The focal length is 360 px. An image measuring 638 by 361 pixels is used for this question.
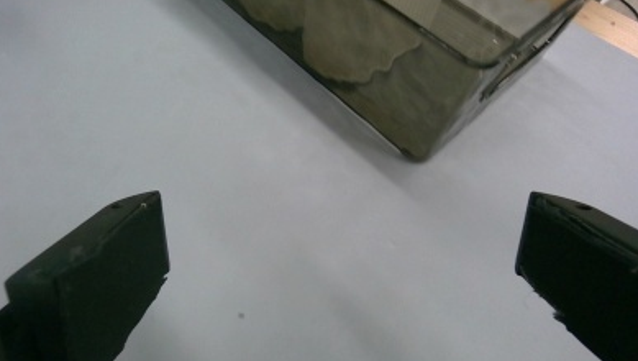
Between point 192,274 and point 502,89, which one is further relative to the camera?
point 502,89

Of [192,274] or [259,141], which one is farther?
[259,141]

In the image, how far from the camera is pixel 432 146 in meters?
0.195

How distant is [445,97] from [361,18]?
0.179 feet

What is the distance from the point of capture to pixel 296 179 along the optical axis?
19.7cm

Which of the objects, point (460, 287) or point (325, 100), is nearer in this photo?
point (460, 287)

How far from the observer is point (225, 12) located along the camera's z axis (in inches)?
10.26

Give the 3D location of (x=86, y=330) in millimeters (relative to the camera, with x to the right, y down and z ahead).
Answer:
(-40, 25, 59)

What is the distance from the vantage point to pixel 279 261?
174 millimetres

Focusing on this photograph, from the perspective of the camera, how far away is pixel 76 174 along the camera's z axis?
0.188 m

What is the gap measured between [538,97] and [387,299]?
0.177m

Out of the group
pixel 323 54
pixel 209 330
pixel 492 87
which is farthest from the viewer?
pixel 323 54

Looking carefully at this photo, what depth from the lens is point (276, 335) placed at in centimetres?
15.8

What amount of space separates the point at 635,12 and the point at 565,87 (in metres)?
1.664

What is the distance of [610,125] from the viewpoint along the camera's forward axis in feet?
0.777

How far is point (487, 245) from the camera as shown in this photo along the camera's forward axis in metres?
0.188

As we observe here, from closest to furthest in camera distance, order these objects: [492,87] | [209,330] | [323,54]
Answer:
[209,330], [492,87], [323,54]

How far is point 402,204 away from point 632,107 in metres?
0.185

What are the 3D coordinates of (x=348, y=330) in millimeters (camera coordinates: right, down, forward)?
(13, 68, 162)

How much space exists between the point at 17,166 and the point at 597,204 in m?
0.324

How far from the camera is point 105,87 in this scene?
218 millimetres

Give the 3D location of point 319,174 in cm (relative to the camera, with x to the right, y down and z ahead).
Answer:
(0.0, -0.3, 20.0)

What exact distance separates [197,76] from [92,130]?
7.0 centimetres
